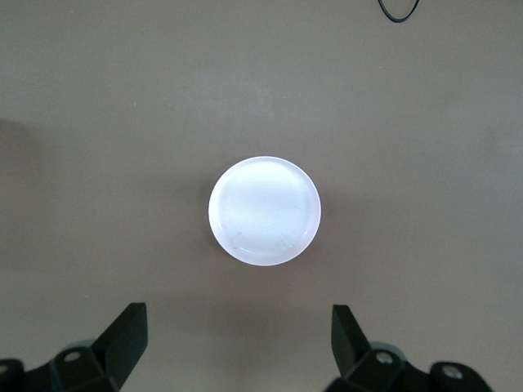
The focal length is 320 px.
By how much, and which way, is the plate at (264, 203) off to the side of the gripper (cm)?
1.5 right
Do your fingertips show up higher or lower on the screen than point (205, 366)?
higher
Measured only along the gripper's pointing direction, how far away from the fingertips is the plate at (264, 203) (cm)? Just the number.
36.6
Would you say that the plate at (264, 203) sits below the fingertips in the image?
no
